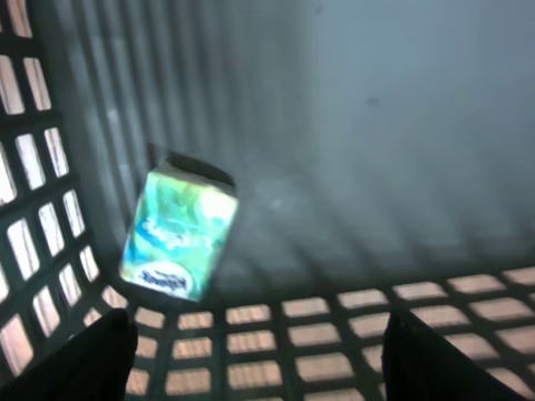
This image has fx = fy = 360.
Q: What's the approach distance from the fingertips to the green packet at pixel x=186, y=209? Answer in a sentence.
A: The along-axis distance from the fingertips to the green packet at pixel x=186, y=209 works out to 111 millimeters.
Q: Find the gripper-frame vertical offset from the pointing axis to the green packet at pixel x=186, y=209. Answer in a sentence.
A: In the gripper's own frame, the vertical correction needed to align with the green packet at pixel x=186, y=209 is 22 millimeters down.
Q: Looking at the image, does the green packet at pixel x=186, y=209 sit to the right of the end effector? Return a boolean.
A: False
